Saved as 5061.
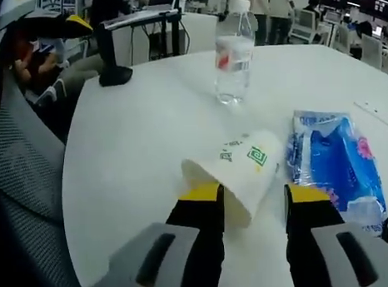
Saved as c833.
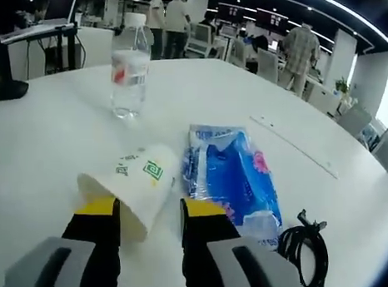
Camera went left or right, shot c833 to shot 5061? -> left
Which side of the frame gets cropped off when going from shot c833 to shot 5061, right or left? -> right
